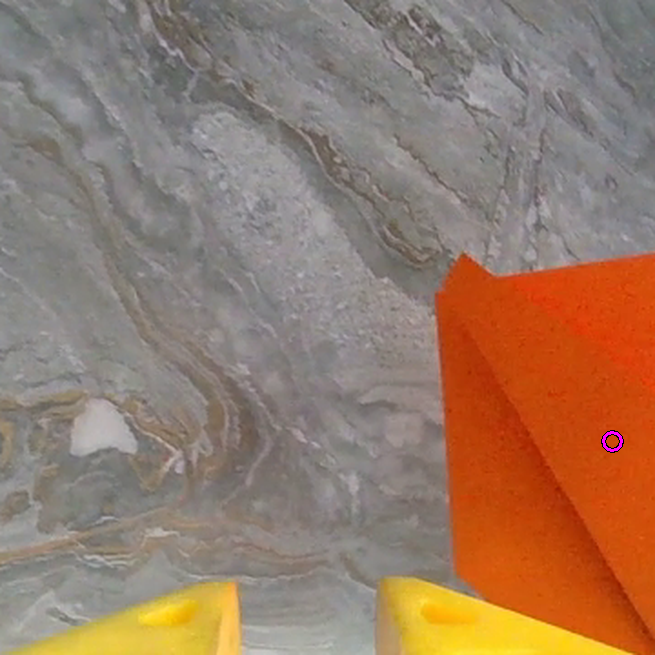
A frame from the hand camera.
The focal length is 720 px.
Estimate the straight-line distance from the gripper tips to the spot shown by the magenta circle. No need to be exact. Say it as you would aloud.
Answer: Fifteen centimetres.
